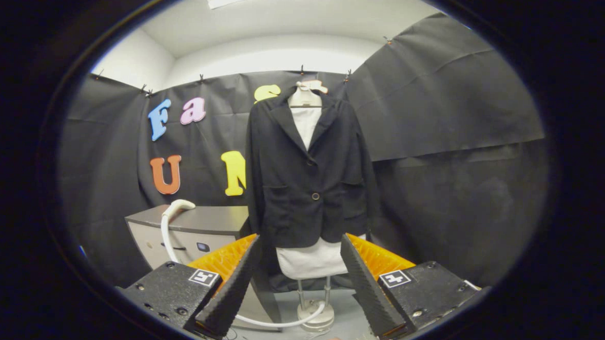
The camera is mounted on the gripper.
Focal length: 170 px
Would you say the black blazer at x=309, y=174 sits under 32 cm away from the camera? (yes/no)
No
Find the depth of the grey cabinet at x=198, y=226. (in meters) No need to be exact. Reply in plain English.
The z-distance from the camera to the grey cabinet at x=198, y=226 is 0.43 m.
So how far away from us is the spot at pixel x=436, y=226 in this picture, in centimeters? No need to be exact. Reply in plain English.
In camera coordinates, the spot at pixel x=436, y=226 has a depth of 48 cm.
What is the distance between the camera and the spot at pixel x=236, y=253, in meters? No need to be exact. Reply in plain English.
The spot at pixel x=236, y=253 sits 0.11 m from the camera.
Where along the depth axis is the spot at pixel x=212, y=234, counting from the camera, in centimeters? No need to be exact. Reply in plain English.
The spot at pixel x=212, y=234 has a depth from the camera of 42 cm.
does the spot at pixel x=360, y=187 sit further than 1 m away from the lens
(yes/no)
No
